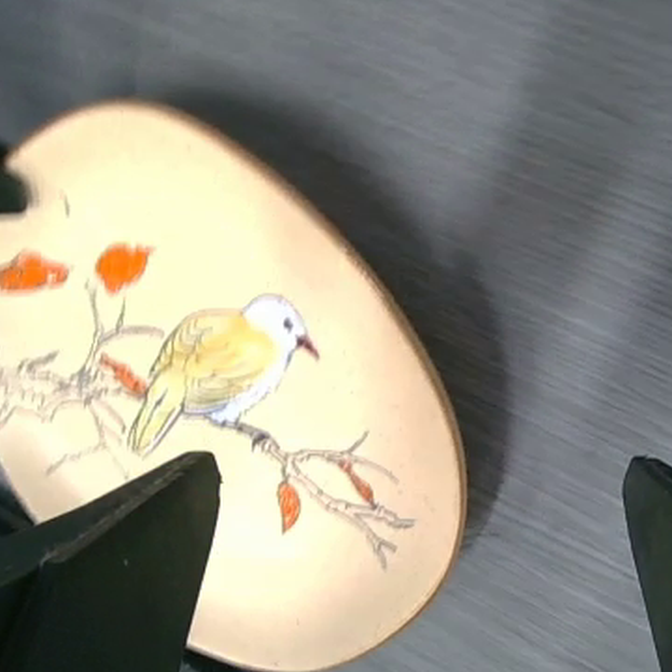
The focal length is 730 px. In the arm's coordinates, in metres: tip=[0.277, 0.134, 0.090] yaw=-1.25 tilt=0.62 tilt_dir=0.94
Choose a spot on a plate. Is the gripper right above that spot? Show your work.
Plate: pixel (170, 305)
Where the gripper would land: (520, 353)
Offset right in the image ≈ -0.119 m
Offset up in the image ≈ 0.003 m
Image right, in the arm's axes = (cos(yaw), sin(yaw)) = (cos(-1.25), sin(-1.25)) = (0.315, -0.949)
Image up, in the arm's axes = (-sin(yaw), cos(yaw)) = (0.949, 0.315)
Move = offset right × image right + offset up × image up = -0.119 × (0.315, -0.949) + 0.003 × (0.949, 0.315) = (-0.035, 0.114) m
Goal = tip + move = (0.277, 0.134) + (-0.035, 0.114) = (0.242, 0.248) m
Distance to move = √((-0.035)² + 0.114²) = 0.119 m
Lined up (within 0.02 m)? 0.119 ≥ 0.02, so no
